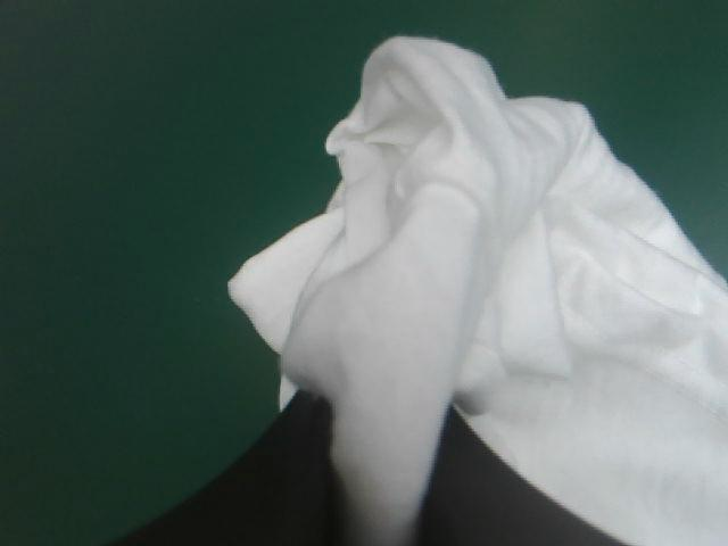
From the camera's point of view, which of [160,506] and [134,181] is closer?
[160,506]

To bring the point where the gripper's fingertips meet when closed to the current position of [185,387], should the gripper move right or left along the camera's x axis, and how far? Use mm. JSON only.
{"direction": "left", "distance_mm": 91}

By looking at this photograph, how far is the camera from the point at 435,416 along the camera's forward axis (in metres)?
0.091

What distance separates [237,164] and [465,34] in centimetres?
13.4

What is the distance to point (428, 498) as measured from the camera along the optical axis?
0.229ft

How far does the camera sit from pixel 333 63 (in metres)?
0.288

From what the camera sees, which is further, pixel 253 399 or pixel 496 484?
pixel 253 399

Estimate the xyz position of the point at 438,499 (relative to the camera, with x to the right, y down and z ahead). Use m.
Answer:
(0.009, 0.031, 0.069)

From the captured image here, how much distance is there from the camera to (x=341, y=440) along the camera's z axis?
96 mm

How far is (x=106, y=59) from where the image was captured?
370mm

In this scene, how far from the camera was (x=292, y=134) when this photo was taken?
11.41 inches

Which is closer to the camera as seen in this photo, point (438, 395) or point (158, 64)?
point (438, 395)

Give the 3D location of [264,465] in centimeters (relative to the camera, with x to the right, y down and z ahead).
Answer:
(-1.3, 3.0, 7.7)

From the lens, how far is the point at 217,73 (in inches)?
12.72

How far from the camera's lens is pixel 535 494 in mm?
71

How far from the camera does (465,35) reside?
258mm

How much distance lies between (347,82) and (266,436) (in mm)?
225

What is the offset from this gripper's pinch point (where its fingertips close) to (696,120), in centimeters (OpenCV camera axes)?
(12.0, -7.8, 8.4)

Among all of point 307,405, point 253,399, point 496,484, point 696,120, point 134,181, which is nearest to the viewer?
point 496,484

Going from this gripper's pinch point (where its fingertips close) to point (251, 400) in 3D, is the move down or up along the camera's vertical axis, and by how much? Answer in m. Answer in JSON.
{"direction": "down", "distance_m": 0.041}

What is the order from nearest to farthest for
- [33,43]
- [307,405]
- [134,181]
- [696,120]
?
[307,405] → [696,120] → [134,181] → [33,43]

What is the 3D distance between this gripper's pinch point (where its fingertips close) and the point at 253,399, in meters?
0.159

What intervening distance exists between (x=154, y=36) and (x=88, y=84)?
0.194 ft

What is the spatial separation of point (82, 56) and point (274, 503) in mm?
396

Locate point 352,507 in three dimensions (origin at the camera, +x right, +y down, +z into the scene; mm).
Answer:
(-2, 43, 93)

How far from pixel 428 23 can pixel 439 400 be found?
0.713 feet
